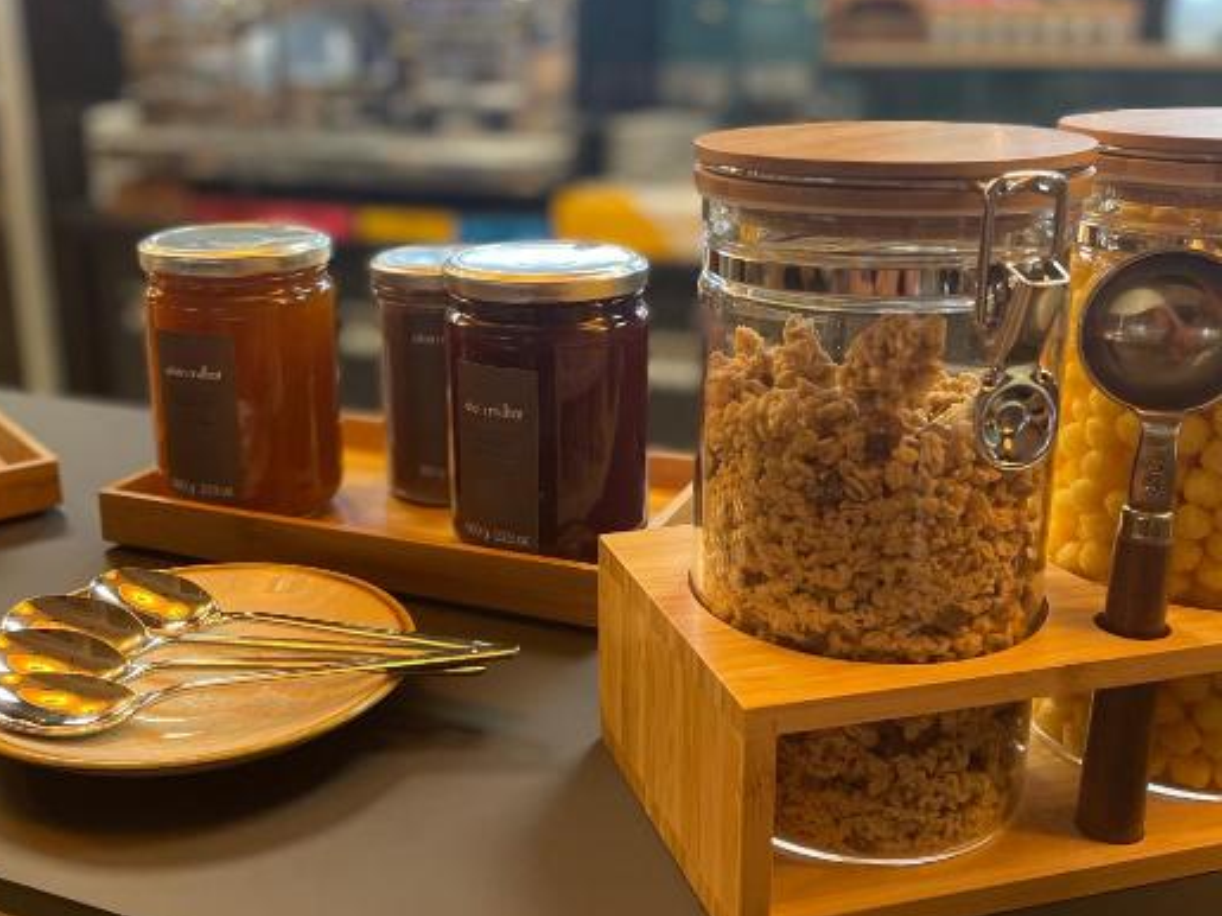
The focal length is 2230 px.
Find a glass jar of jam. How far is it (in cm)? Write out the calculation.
Pixel: (546, 395)
Endpoints: (546, 240), (549, 554)
Span in the image = √((549 − 546)² + (554 − 240)²) = 314 px
Real span ≈ 12.3 cm
Depth = focal length × real span / span in the image = 2230 × 12.3 / 314 = 87.4 cm
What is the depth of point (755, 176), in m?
0.700
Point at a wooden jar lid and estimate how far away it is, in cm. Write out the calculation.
Pixel: (876, 155)
Endpoints: (696, 164), (1095, 145)
Span in the image = √((1095 − 696)² + (164 − 145)²) = 399 px
Real span ≈ 12.4 cm
Depth = focal length × real span / span in the image = 2230 × 12.4 / 399 = 69.3 cm
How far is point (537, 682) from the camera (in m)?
0.868
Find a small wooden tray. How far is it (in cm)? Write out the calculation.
Pixel: (378, 535)
Endpoints: (103, 516), (677, 520)
Span in the image = √((677 − 103)² + (520 − 516)²) = 574 px
Real span ≈ 24.5 cm
Depth = focal length × real span / span in the image = 2230 × 24.5 / 574 = 95.2 cm
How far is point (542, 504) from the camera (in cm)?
89.1
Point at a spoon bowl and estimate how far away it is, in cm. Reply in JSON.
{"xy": [46, 656], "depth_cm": 82.6}
